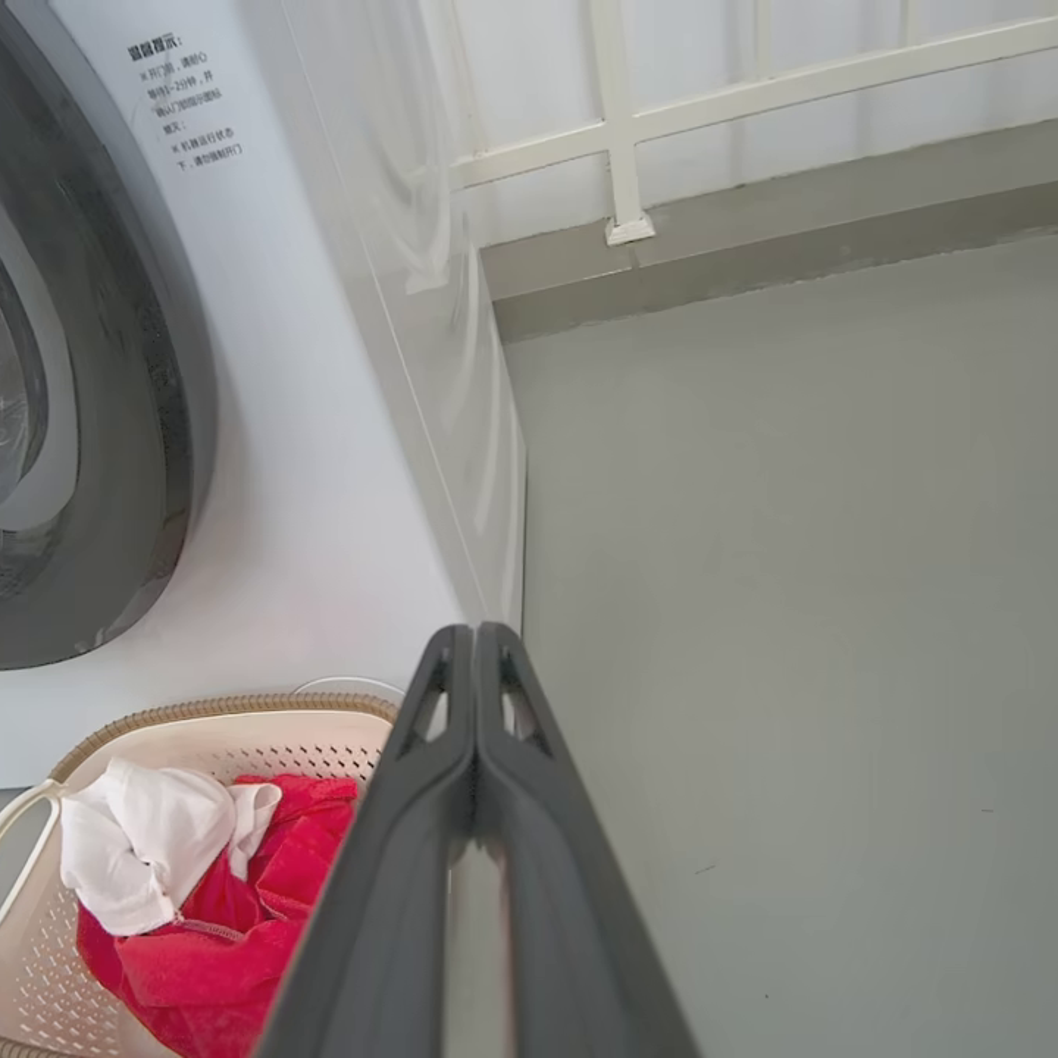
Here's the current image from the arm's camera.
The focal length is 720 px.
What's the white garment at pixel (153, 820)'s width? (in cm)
Approx. 12.1 centimetres.
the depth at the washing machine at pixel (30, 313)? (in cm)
Approx. 33.5 centimetres.
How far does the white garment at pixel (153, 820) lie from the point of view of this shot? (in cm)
Approx. 46.6 centimetres.
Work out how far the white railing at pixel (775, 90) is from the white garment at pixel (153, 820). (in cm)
Approx. 121.6 centimetres.
